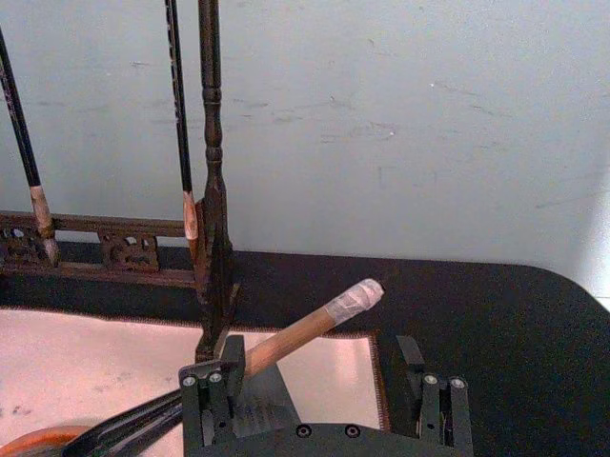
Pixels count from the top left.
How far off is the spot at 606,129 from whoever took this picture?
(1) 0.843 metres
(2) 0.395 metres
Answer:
2
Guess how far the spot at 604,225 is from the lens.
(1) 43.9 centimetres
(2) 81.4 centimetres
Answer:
1
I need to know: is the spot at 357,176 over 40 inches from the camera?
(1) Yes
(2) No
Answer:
2
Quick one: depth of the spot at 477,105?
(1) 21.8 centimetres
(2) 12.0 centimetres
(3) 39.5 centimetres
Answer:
3
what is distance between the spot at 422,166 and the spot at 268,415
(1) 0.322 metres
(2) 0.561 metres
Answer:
1
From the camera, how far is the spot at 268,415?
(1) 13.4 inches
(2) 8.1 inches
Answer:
2
